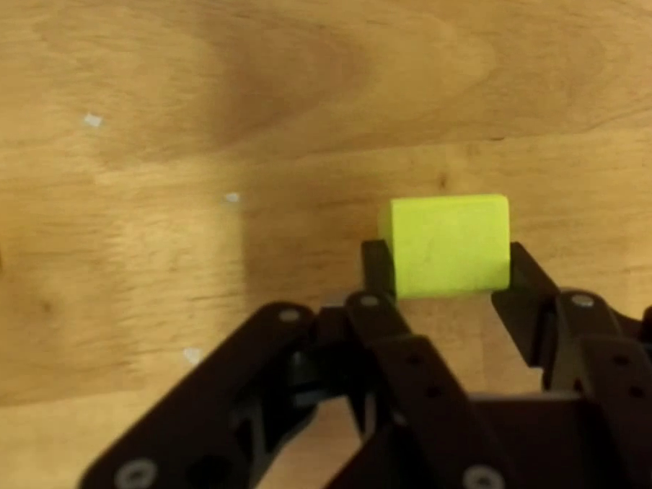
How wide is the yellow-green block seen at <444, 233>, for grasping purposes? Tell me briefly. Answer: About 3.5 cm.
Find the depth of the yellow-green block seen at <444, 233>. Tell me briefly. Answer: Close to 15.3 cm.
